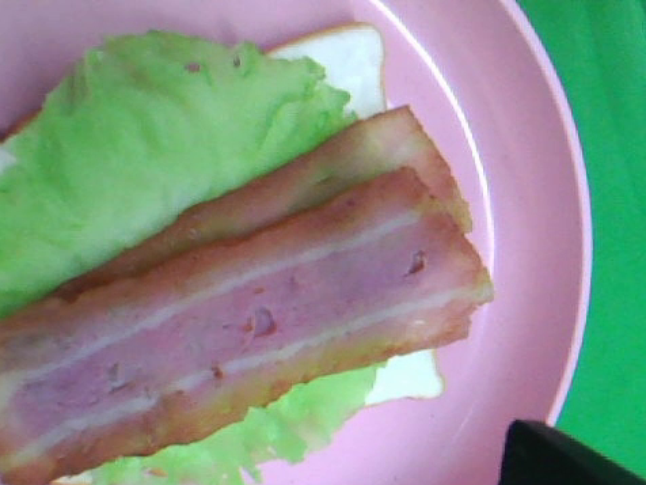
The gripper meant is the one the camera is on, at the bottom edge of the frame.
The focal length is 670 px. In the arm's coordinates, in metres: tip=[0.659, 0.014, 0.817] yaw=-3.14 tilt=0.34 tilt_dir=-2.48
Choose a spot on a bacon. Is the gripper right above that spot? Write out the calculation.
Bacon: at (135, 367)
Where the gripper would land: (173, 392)
Offset right in the image ≈ -0.010 m
Offset up in the image ≈ 0.007 m
Image right, in the arm's axes = (cos(yaw), sin(yaw)) = (cos(-3.14), sin(-3.14)) = (-1.000, -0.002)
Image up, in the arm's axes = (-sin(yaw), cos(yaw)) = (0.002, -1.000)
Move = offset right · image right + offset up · image up = -0.010 · (-1.000, -0.002) + 0.007 · (0.002, -1.000) = (0.010, -0.007) m
New position = tip + move = (0.659, 0.014) + (0.010, -0.007) = (0.669, 0.007) m
Distance to move = √(0.010² + (-0.007)²) = 0.012 m
Lined up (within 0.02 m)? 0.012 < 0.02, so yes
